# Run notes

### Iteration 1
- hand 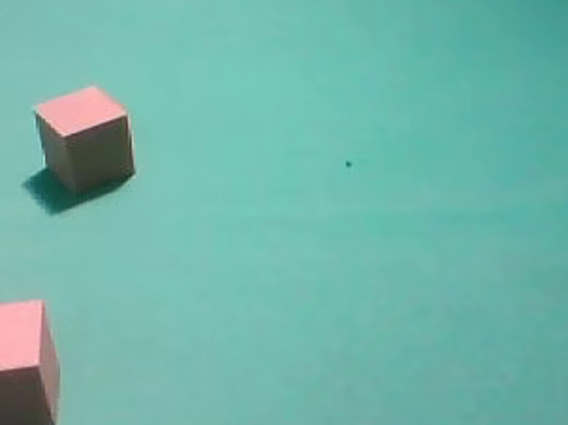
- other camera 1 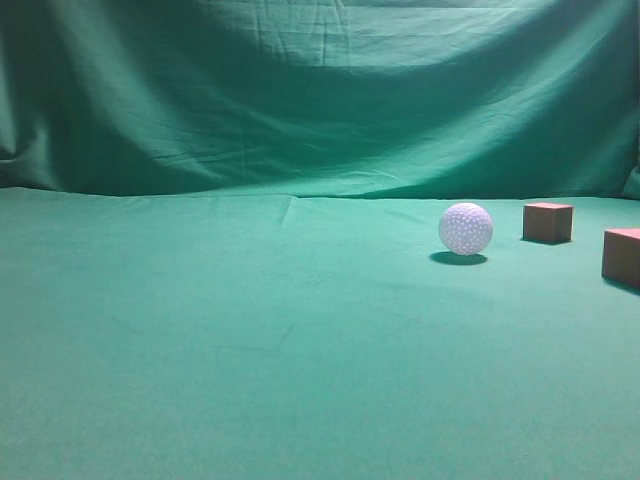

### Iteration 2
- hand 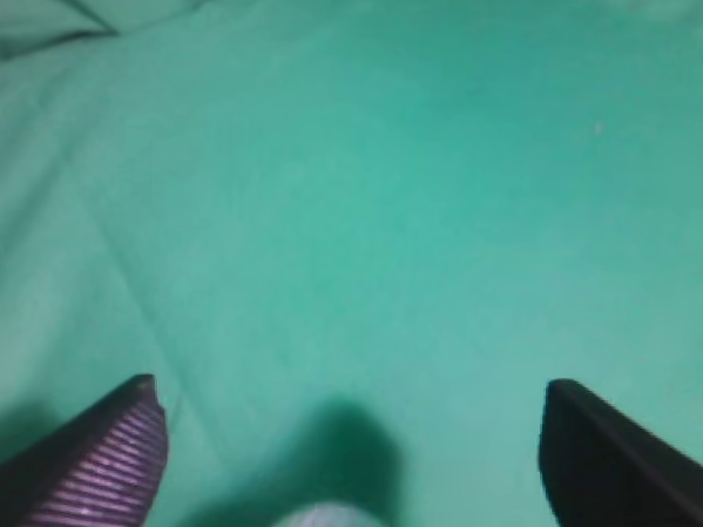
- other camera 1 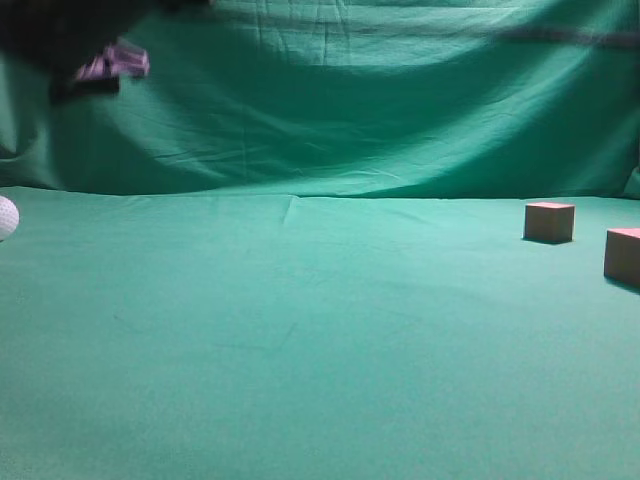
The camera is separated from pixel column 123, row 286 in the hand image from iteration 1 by 32.3 centimetres.
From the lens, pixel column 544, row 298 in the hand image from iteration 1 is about 30.7 centimetres away.
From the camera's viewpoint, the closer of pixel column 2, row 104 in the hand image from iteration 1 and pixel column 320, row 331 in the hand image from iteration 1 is pixel column 320, row 331 in the hand image from iteration 1.
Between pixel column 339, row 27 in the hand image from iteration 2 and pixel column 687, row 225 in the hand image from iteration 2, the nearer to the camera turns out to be pixel column 687, row 225 in the hand image from iteration 2.
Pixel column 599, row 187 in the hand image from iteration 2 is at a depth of 28.3 centimetres.
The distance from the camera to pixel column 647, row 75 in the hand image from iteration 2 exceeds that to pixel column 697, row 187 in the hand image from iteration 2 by 4.7 centimetres.
